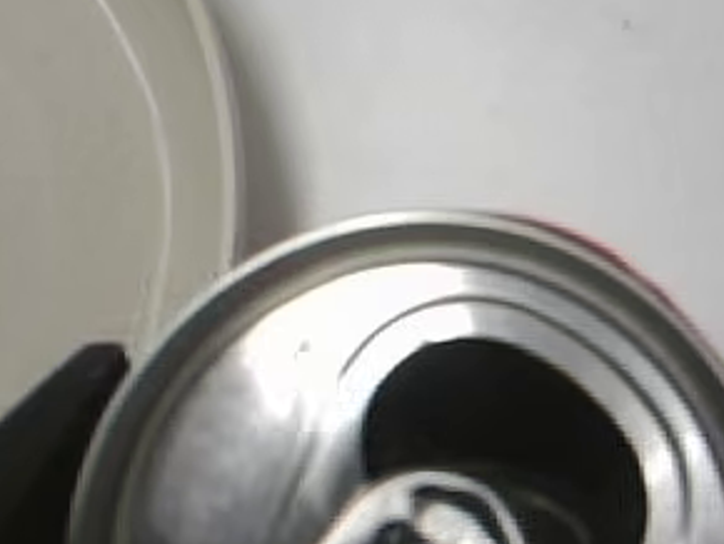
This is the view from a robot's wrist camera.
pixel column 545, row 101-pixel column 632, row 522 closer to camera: pixel column 632, row 522
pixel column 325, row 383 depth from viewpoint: 93 mm
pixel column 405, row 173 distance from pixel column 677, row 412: 148 mm
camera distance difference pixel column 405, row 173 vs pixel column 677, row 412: 144 mm
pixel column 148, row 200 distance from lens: 233 mm
